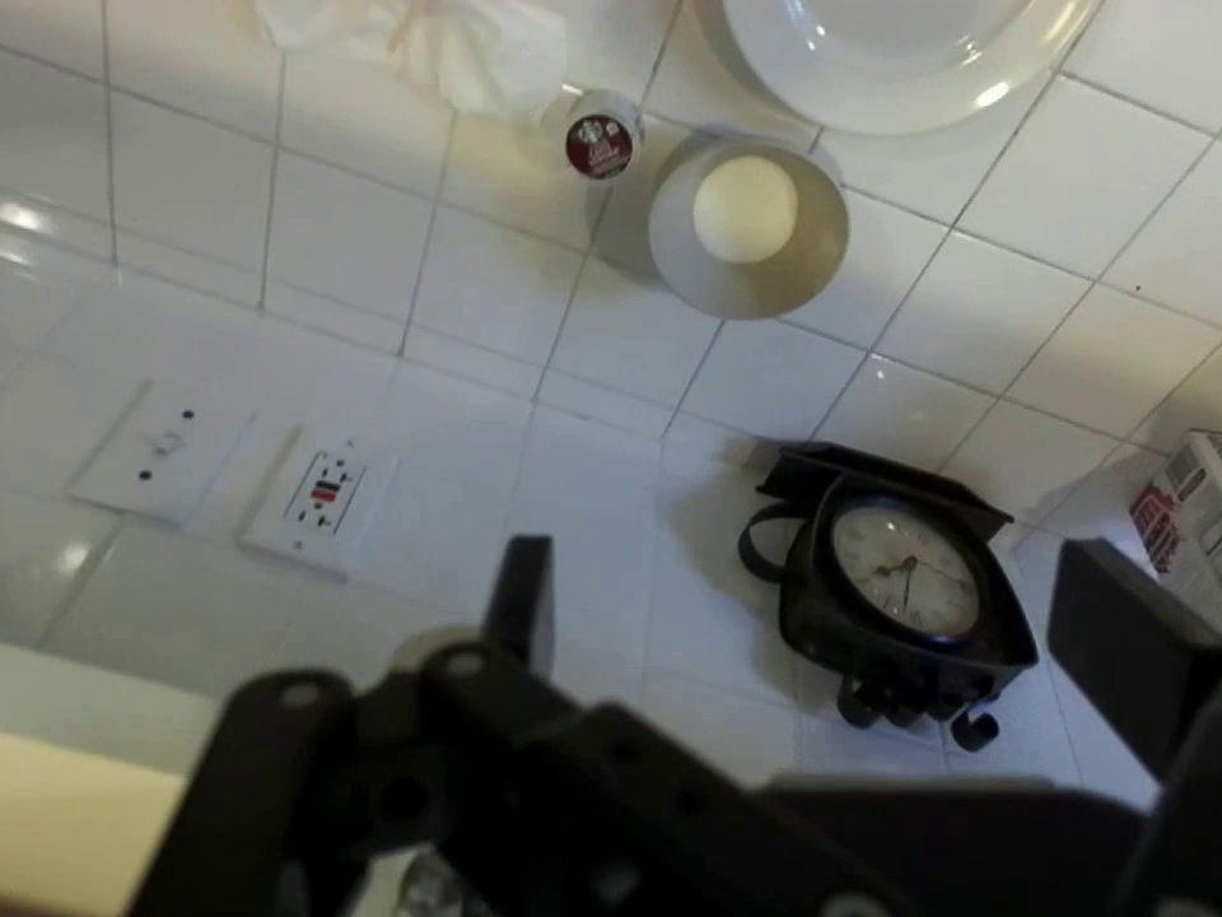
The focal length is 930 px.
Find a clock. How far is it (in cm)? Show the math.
Position in the image: (901, 613)
Edges: (740, 554), (1034, 641)
Size in pixels = √((1034 - 740)² + (641 - 554)²) = 307 px
Real size ≈ 21.6 cm
Distance from the camera = focal length · real size / size in pixels = 930 · 21.6 / 307 = 65.4 cm
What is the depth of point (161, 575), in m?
0.538
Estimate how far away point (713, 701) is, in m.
0.604
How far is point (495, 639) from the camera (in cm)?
12.3
